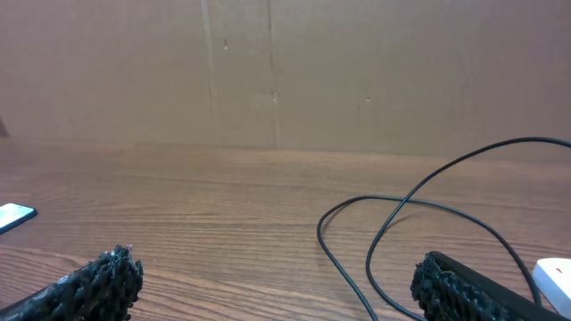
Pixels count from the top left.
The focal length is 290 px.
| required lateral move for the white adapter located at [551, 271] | right |
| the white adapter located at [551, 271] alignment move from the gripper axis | 26cm to the right and 15cm down |
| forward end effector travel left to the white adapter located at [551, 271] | 14cm |
